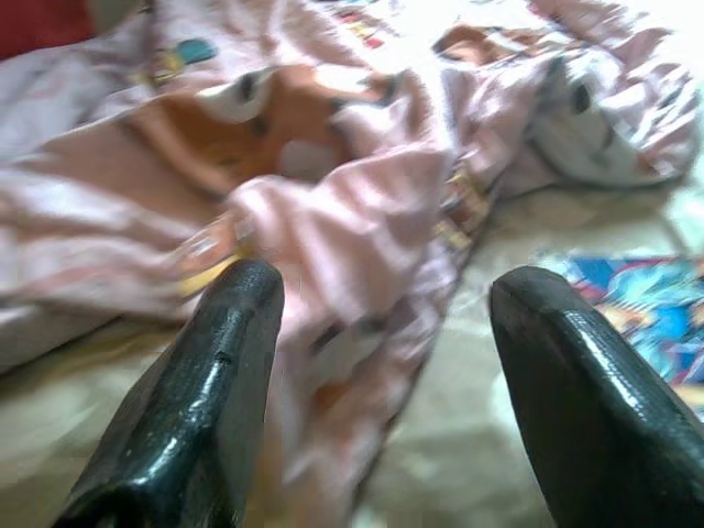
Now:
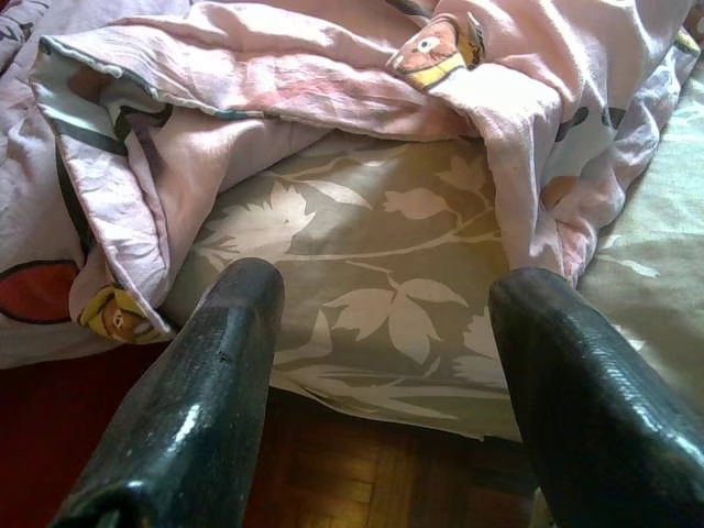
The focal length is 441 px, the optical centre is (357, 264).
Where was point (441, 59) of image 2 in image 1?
[213, 263]
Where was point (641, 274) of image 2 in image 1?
[420, 473]
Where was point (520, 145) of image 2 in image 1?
hidden
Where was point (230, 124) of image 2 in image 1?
out of view
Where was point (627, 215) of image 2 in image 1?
[408, 407]
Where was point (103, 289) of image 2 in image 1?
out of view
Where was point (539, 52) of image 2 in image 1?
[297, 267]
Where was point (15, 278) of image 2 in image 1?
out of view
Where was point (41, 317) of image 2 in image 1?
out of view
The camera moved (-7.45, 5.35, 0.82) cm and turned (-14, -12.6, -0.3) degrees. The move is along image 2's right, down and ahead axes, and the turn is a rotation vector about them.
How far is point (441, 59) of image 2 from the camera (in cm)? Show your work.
In image 1: (213, 263)
Lens distortion: small
With the camera's turn undone = (213, 263) rotated by (14, 12.6, 0.3) degrees = (313, 155)
Shift in x = 313 − 441 = -128 px
Pixels from centre = 313 − 357 = -44 px
Depth = (focal length × move right − pixels from centre × move ahead) / shift = (441 × (-7.45) − (-44) × 0.82) / (-128) = (-3285.45 − (-36.08)) / (-128) = -3249.37 / (-128) = 25.4 cm
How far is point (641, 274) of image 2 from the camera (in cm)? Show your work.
In image 1: (420, 473)
Lens distortion: small
With the camera's turn undone = (420, 473) rotated by (14, 12.6, 0.3) degrees = (514, 360)
Shift in x = 514 − 641 = -127 px
Pixels from centre = 514 − 357 = 157 px
Depth = (focal length × move right − pixels from centre × move ahead) / shift = (441 × (-7.45) − 157 × 0.82) / (-127) = (-3285.45 − 128.74) / (-127) = -3414.19 / (-127) = 26.9 cm
